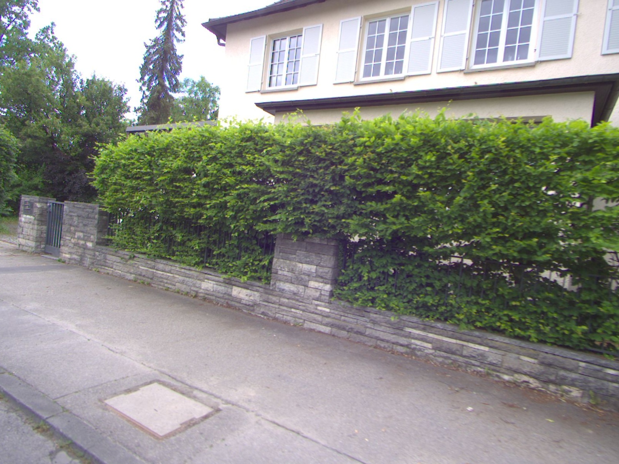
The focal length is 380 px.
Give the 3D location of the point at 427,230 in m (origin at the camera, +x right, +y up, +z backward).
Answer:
(1.37, 0.02, -4.44)

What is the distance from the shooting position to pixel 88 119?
819 inches

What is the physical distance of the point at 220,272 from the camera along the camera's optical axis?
20.9 feet

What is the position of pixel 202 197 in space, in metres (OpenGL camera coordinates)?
(-1.83, 0.56, -6.52)

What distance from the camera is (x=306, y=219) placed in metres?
5.27

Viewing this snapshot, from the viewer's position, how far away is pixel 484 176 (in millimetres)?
4086

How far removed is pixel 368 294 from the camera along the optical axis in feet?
16.8

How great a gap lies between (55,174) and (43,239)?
41.9ft

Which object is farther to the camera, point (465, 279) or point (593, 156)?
point (465, 279)

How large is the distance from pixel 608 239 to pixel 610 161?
709 millimetres

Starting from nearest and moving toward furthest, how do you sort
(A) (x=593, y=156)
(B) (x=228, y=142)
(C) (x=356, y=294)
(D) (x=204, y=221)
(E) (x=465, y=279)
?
(A) (x=593, y=156) → (E) (x=465, y=279) → (C) (x=356, y=294) → (B) (x=228, y=142) → (D) (x=204, y=221)

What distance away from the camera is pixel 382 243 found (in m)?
5.16

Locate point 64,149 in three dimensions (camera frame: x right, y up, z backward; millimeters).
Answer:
(-12319, 3991, -19346)

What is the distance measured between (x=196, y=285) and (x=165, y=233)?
1.36 meters

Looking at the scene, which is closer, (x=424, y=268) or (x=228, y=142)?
(x=424, y=268)

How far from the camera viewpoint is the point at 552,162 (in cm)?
417

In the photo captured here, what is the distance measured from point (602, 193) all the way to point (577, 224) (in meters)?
0.33

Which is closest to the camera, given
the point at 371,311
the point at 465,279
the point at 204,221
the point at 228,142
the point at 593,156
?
the point at 593,156

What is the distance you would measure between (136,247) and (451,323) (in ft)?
20.6

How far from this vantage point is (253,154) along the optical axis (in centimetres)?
579

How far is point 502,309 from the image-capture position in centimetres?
438

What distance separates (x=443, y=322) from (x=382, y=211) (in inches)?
59.4
